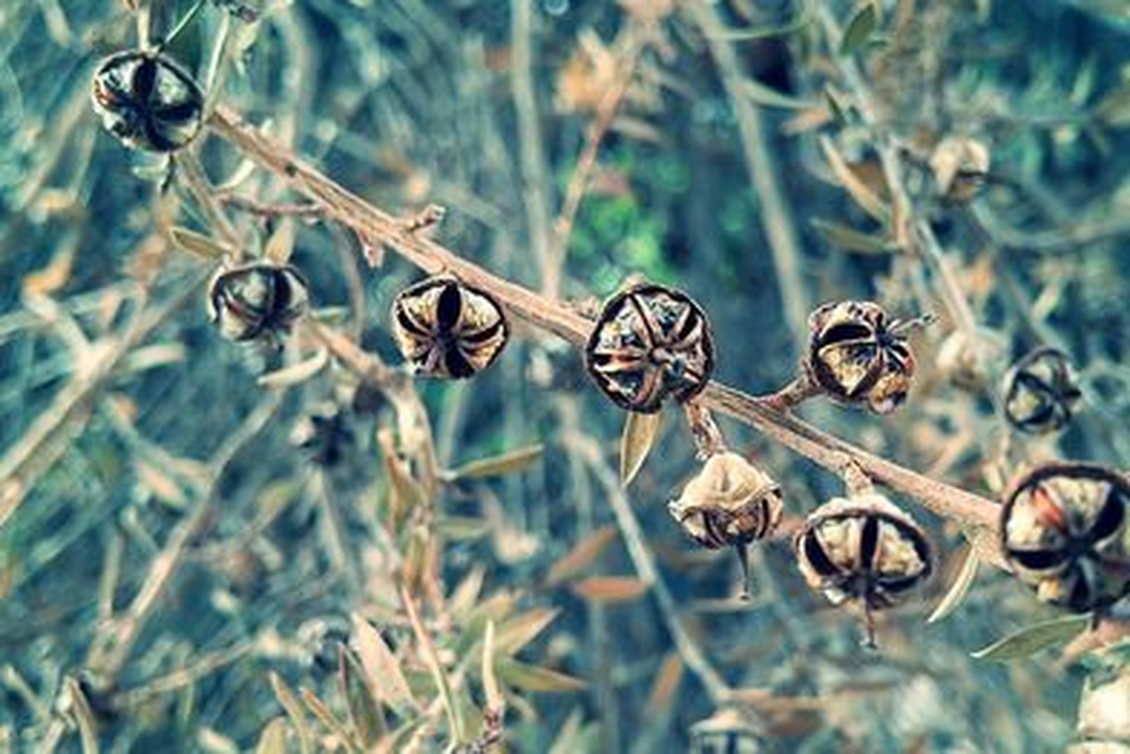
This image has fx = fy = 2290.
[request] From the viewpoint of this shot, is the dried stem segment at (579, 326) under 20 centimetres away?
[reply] Yes.
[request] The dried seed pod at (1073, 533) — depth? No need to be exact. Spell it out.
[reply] Twelve centimetres.
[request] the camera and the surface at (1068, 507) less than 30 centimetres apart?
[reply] Yes.
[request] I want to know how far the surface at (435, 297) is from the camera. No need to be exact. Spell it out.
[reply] Fourteen centimetres.
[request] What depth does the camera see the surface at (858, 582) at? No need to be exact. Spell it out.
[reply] Thirteen centimetres.
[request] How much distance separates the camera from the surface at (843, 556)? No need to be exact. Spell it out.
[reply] Thirteen centimetres.
